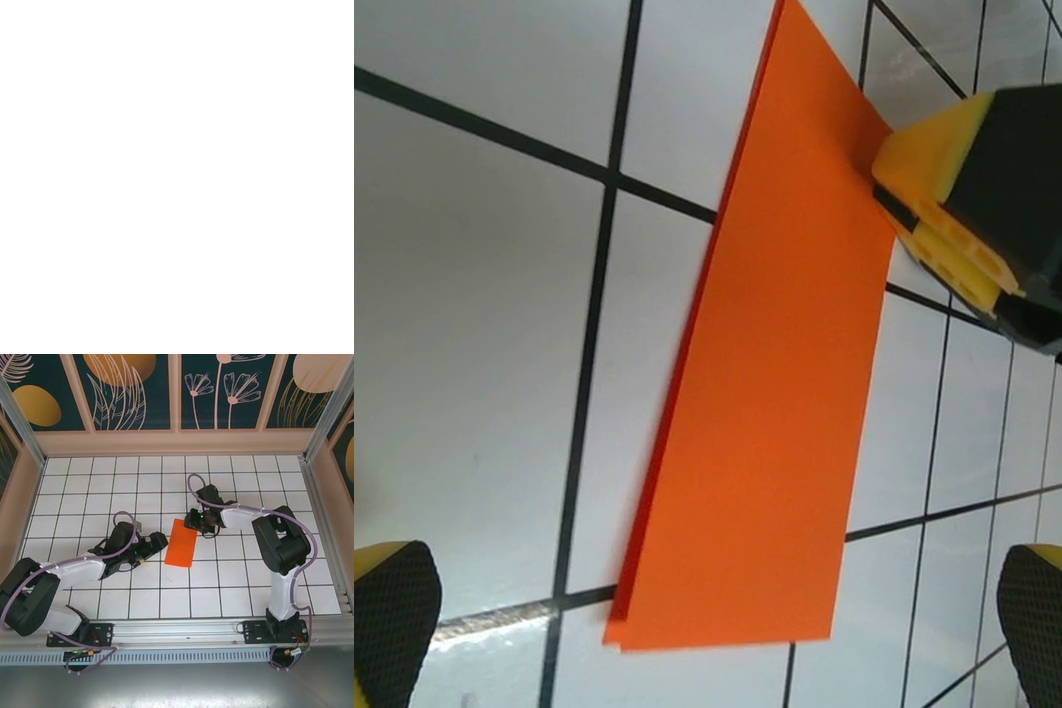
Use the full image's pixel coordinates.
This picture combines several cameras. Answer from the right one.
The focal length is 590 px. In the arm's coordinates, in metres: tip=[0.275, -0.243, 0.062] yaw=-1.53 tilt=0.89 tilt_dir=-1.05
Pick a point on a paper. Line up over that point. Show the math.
Paper: pixel (757, 400)
Going straight down, the gripper lands at: (541, 497)
Error right in the image ≈ 0.074 m
Error up in the image ≈ 0.013 m
Image right, in the arm's axes = (cos(yaw), sin(yaw)) = (cos(-1.53), sin(-1.53)) = (0.041, -0.999)
Image up, in the arm's axes = (-sin(yaw), cos(yaw)) = (0.999, 0.041)
Move = error right * image right + error up * image up = 0.074 * (0.041, -0.999) + 0.013 * (0.999, 0.041) = (0.016, -0.073) m
Target = tip + move = (0.275, -0.243) + (0.016, -0.073) = (0.291, -0.316) m
Length of the move = sqrt(0.016^2 + (-0.073)^2) = 0.075 m
Lined up before the move (within 0.02 m)? 0.075 >= 0.02, so no
